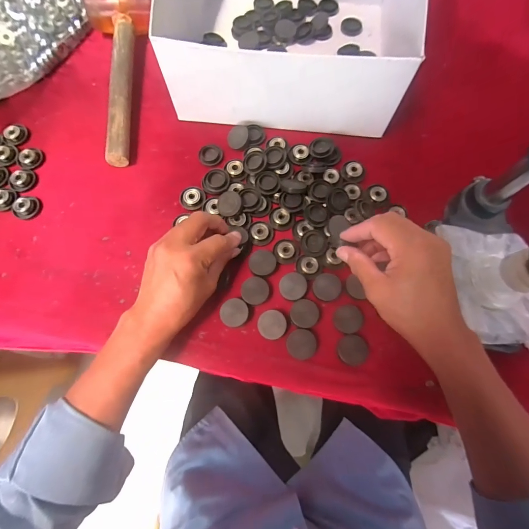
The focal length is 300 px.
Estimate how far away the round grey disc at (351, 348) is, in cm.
34.3
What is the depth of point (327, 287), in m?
0.35
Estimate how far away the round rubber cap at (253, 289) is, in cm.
35.7
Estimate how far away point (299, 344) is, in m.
0.33
